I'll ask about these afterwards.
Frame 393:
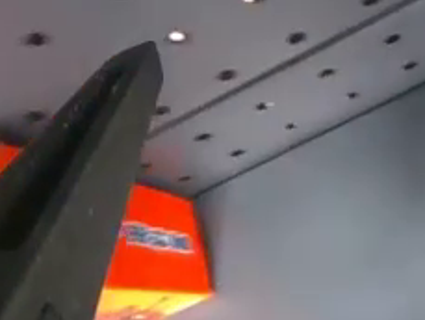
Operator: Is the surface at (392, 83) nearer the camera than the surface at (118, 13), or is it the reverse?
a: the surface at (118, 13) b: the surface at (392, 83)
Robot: a
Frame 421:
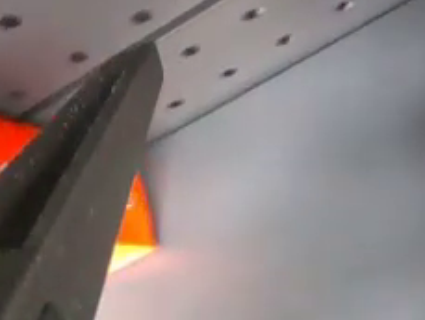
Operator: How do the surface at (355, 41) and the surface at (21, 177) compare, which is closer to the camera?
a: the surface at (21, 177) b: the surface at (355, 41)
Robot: a
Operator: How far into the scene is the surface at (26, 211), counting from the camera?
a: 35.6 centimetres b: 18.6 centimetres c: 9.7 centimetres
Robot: c
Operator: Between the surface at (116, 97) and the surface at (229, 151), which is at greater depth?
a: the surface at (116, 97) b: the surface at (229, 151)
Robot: b
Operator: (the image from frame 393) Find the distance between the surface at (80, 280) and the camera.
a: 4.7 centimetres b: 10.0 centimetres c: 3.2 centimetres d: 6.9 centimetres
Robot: b
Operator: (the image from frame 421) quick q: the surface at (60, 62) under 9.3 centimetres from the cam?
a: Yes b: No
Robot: b
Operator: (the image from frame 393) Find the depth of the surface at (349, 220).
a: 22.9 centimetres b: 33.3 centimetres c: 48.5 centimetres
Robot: a
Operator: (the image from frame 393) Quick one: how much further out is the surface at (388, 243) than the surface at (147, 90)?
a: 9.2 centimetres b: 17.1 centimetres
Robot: a
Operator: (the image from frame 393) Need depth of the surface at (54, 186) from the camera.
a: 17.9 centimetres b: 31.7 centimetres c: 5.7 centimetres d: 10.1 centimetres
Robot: d
